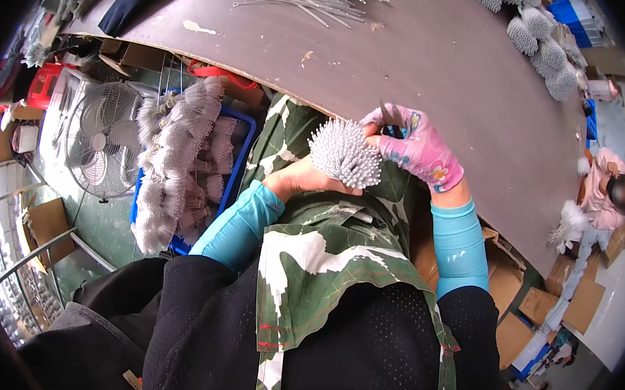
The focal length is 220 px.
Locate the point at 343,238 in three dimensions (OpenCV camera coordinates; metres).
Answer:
(0.040, 0.057, 0.285)

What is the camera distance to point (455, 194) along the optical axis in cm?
24.0

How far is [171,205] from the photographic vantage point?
60.8cm

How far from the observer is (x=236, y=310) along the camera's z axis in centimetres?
18.2

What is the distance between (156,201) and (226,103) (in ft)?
1.701

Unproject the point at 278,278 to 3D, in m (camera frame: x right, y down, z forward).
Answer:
(-0.031, 0.076, 0.191)

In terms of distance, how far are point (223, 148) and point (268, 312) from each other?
0.651 metres

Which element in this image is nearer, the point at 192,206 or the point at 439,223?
the point at 439,223

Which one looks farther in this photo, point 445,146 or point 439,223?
point 439,223

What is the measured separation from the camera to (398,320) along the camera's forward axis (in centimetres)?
18.5

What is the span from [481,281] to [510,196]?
0.342 m

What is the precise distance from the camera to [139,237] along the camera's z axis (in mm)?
556

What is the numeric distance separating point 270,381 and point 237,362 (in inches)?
1.20

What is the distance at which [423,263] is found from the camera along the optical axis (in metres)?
0.515

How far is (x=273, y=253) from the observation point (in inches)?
8.34

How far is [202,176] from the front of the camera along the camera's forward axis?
0.738 m

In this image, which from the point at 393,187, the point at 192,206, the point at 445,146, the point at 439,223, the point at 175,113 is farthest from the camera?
the point at 192,206

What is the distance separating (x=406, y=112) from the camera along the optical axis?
0.229 metres

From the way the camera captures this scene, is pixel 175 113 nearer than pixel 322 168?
No

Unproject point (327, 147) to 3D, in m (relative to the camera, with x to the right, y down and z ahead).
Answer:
(0.018, -0.057, 0.265)

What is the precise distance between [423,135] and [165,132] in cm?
63.1

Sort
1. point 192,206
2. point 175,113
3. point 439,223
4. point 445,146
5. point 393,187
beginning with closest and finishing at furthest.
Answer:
point 445,146
point 439,223
point 393,187
point 175,113
point 192,206

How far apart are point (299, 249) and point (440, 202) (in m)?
0.195
